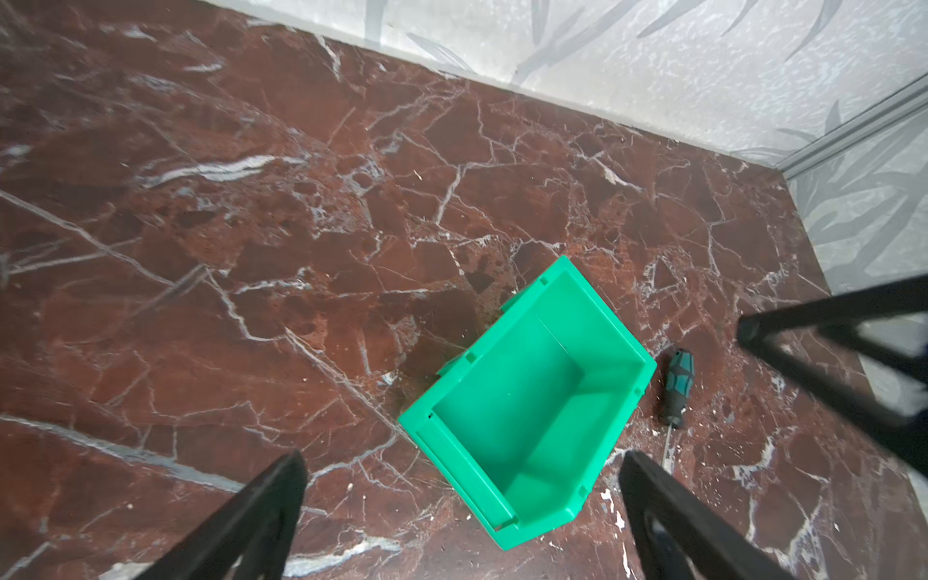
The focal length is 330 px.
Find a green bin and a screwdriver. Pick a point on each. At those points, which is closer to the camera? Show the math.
Green bin: pixel (517, 424), depth ~ 30.3 cm
Screwdriver: pixel (678, 385), depth ~ 35.4 cm
Compare the depths: 30.3 < 35.4
Closer: green bin
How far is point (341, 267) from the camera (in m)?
0.30
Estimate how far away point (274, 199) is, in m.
0.30
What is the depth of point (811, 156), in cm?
62.0
